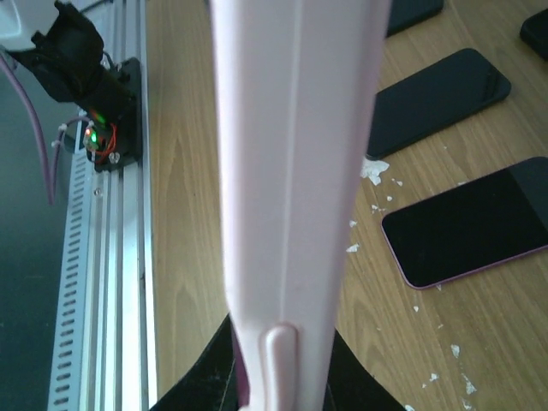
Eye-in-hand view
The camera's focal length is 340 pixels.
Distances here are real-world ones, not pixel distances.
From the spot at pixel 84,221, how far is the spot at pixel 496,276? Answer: 17.7 inches
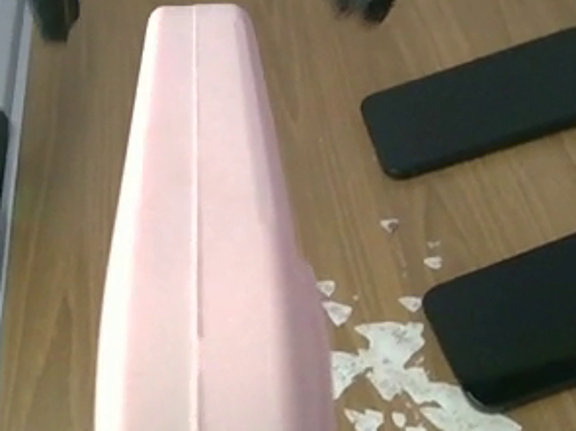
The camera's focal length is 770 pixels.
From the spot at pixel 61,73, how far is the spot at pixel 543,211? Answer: 14.9 inches
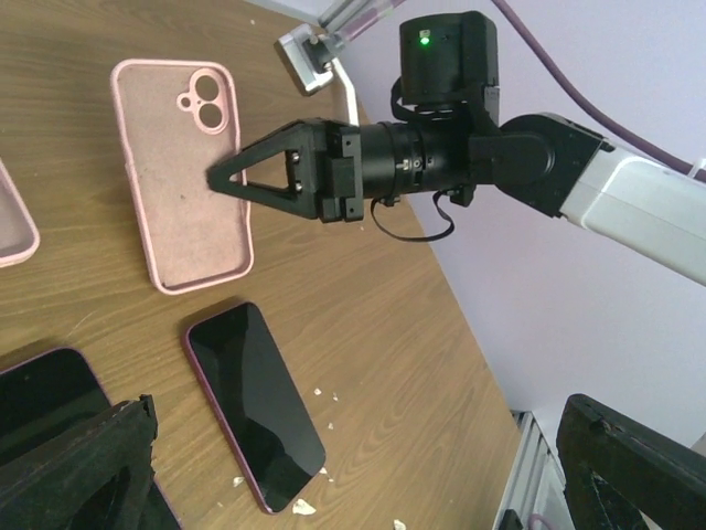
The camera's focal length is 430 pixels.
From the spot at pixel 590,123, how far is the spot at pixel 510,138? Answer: 14.5 inches
